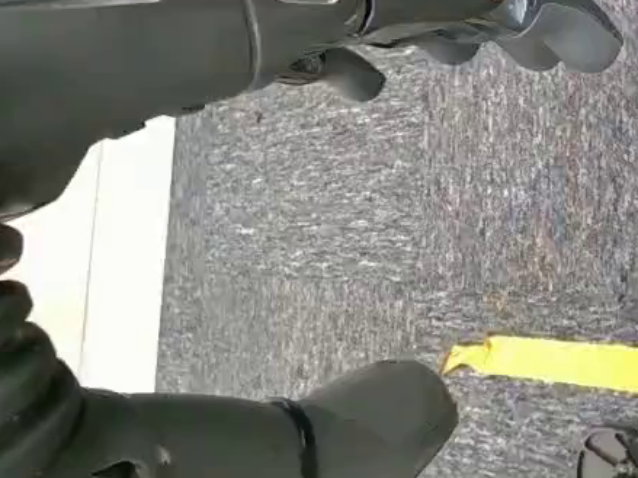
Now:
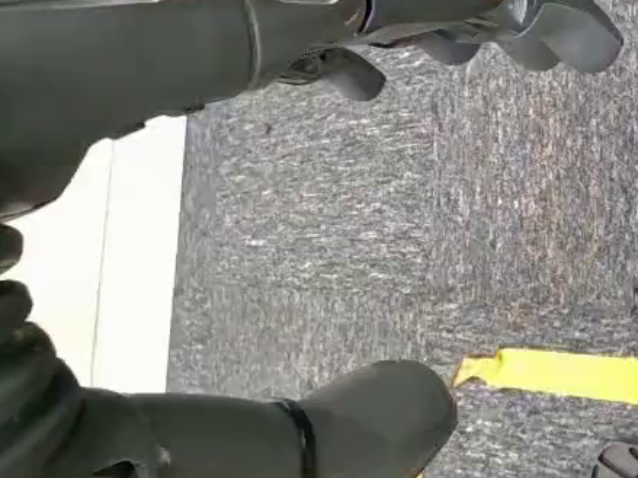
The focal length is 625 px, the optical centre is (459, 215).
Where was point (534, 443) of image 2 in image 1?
[522, 430]
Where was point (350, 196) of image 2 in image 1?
[341, 185]
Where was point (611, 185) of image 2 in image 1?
[599, 174]
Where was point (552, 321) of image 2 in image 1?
[541, 309]
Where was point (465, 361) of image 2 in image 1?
[454, 348]
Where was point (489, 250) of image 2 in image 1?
[478, 239]
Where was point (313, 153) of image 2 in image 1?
[303, 141]
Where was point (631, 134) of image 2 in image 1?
[620, 123]
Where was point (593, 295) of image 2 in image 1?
[581, 283]
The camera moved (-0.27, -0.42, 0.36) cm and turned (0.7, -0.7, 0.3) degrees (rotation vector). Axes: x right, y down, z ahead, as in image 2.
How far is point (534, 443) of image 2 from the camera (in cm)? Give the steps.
In image 1: (522, 430)
Lens distortion: small
With the camera's turn undone = (522, 430) rotated by (-0.7, 0.7, -0.3) degrees = (531, 439)
Shift in y = 439 - 443 = -4 px, too small to triangulate
Estimated depth ~ 69.4 cm
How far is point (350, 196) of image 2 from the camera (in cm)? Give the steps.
In image 1: (341, 185)
Lens distortion: small
With the camera's turn undone = (341, 185) rotated by (-0.7, 0.7, -0.3) degrees = (349, 193)
Shift in y = 193 - 196 = -3 px, too small to triangulate
Estimated depth ~ 90.9 cm
